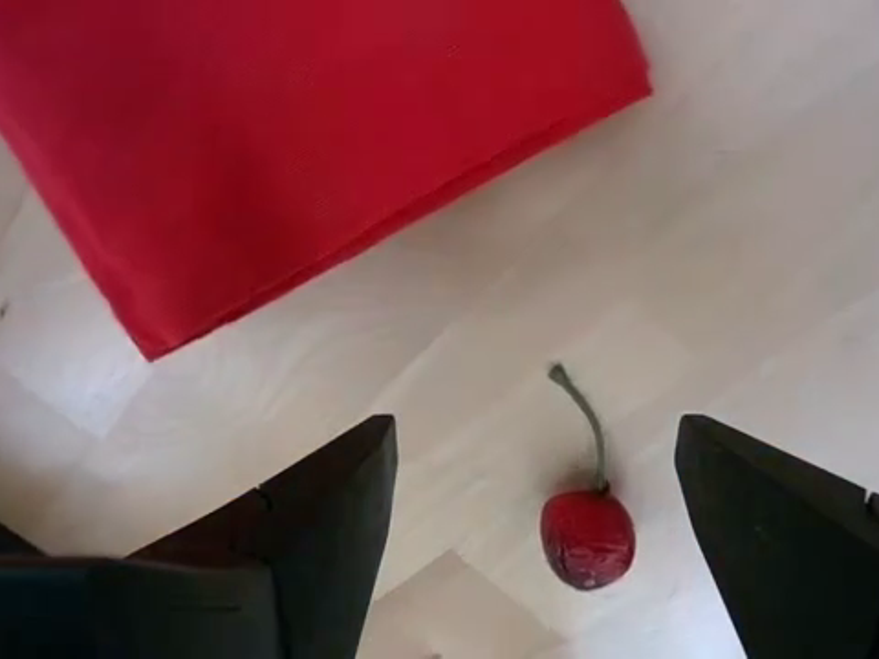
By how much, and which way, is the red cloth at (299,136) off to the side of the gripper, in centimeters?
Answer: left: 3.8
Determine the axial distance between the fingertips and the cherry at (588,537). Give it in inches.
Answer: 0.6
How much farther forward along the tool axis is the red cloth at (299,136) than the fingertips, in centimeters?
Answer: 0.9
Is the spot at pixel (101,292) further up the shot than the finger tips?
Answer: yes
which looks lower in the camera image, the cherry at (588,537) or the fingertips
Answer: the cherry at (588,537)
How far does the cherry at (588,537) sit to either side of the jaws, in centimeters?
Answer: right: 1.8
